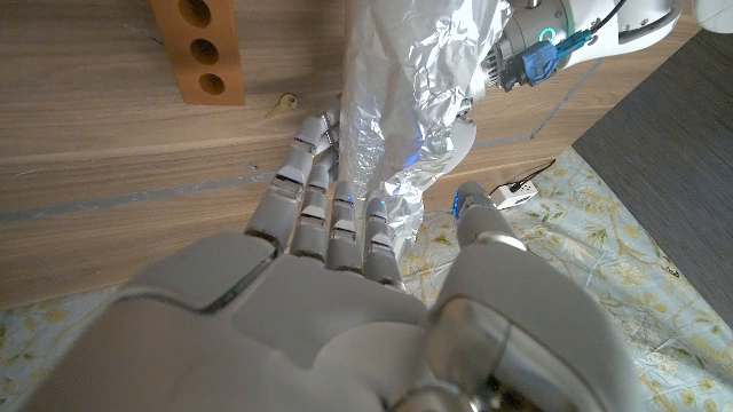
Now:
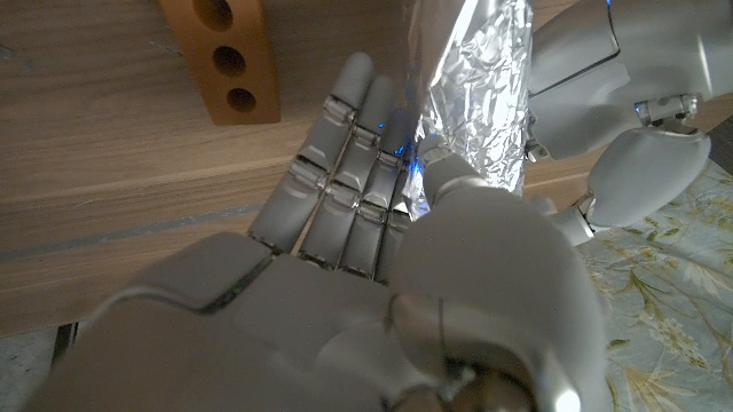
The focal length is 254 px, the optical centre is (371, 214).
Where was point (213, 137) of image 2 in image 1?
[176, 115]
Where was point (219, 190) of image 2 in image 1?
[176, 166]
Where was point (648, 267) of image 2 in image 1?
[539, 242]
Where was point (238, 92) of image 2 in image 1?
[209, 76]
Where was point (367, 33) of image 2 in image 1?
[319, 39]
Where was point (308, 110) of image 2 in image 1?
[267, 96]
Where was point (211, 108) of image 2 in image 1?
[183, 88]
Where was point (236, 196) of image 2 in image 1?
[193, 173]
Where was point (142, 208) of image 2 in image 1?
[91, 181]
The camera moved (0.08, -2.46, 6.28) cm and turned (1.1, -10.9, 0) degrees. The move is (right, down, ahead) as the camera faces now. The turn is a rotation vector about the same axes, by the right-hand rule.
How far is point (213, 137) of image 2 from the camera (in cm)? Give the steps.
Same point in image 1: (176, 115)
Lens distortion: small
Without the rotation = (176, 115) rotated by (-1.1, 10.9, 0) degrees = (245, 131)
Disparity in x = 245 - 213 = 32 px
Pixels from centre = 245 - 371 = -126 px
Depth = (focal length · move right - pixels from centre · move ahead) / disparity = (254 · 0.08 - (-126) · 6.28) / 32 = (20.32 - (-791.28)) / 32 = 811.6 / 32 = 25.4 cm
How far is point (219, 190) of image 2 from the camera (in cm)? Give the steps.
Same point in image 1: (176, 166)
Lens distortion: small
Without the rotation = (176, 166) rotated by (-1.1, 10.9, 0) degrees = (244, 176)
Disparity in x = 244 - 219 = 25 px
Pixels from centre = 244 - 371 = -127 px
Depth = (focal length · move right - pixels from centre · move ahead) / disparity = (254 · 0.08 - (-127) · 6.28) / 25 = (20.32 - (-797.56)) / 25 = 817.88 / 25 = 32.7 cm
